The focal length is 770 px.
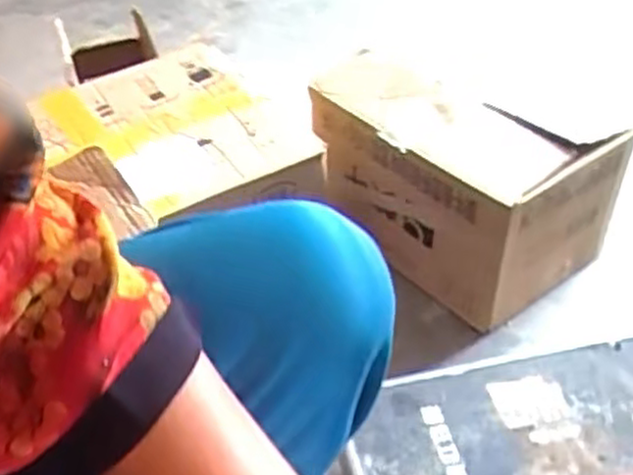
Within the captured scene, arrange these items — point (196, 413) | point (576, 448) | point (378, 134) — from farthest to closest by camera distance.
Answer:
1. point (378, 134)
2. point (576, 448)
3. point (196, 413)

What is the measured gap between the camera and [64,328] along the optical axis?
0.907 ft

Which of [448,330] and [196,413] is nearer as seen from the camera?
[196,413]

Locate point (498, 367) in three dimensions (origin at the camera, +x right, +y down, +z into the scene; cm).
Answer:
(18.0, 12.9, 77.2)

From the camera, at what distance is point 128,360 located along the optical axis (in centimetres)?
27.1

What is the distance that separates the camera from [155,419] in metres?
0.27

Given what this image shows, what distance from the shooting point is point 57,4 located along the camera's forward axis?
160.9 centimetres

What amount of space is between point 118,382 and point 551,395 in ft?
1.85

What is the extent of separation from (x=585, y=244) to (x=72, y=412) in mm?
794

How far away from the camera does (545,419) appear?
720mm

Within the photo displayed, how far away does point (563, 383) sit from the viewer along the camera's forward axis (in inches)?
29.49

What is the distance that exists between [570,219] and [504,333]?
15.1 cm

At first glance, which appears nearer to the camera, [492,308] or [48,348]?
[48,348]

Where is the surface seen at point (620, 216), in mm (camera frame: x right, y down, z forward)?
(361, -25, 931)

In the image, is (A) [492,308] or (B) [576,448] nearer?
(B) [576,448]

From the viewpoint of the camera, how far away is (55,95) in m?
0.94

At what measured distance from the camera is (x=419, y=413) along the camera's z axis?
2.404ft

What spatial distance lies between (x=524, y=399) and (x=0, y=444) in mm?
568

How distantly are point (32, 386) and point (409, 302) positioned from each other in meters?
0.73

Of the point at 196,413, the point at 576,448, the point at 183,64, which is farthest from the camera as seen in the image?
the point at 183,64

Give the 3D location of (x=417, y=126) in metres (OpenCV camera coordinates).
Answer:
(0.120, -0.133, 0.925)

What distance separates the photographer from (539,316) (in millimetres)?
923

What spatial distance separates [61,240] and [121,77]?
0.72 m
